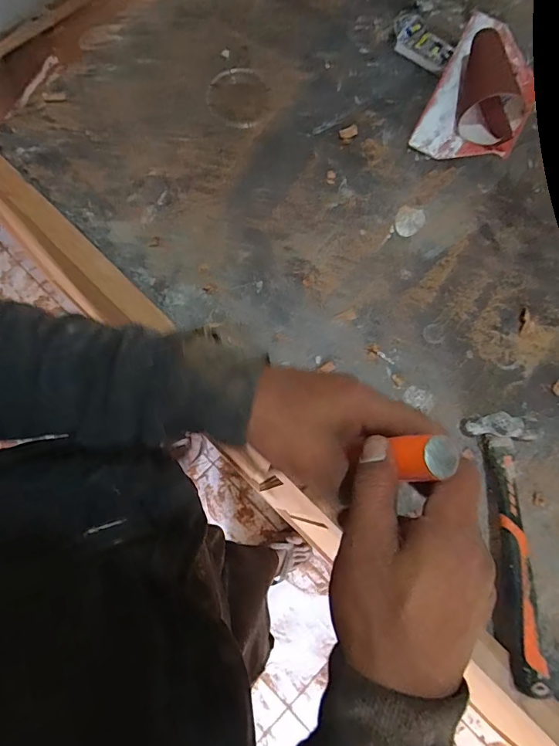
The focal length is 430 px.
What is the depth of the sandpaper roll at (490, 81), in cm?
57.7
